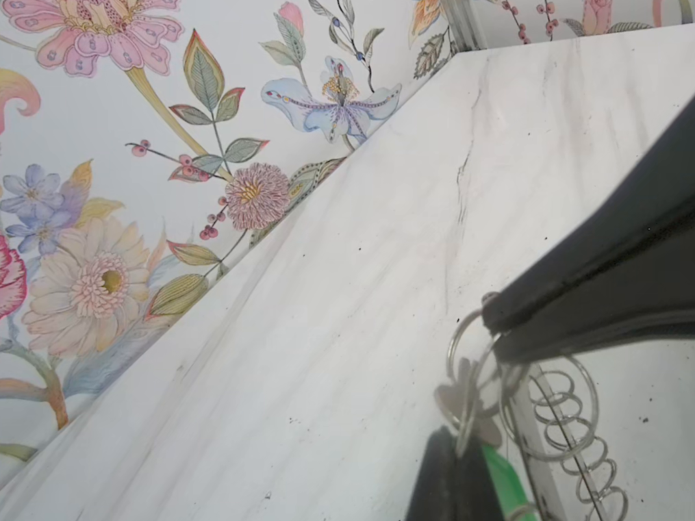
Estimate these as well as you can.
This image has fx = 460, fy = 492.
Q: Which one is deeper in the image, point (x=445, y=317) or point (x=568, y=47)? Use a full sentence.
A: Given point (x=568, y=47) and point (x=445, y=317), the farther one from the lens is point (x=568, y=47).
Q: Which one is deeper in the image, point (x=41, y=328) or point (x=626, y=294)? Use a full sentence.
A: Given point (x=626, y=294) and point (x=41, y=328), the farther one from the lens is point (x=41, y=328).
Q: Depth reading at point (x=24, y=404)? No need to be exact. Tell me briefly.
A: Point (x=24, y=404) is at a depth of 564 mm.
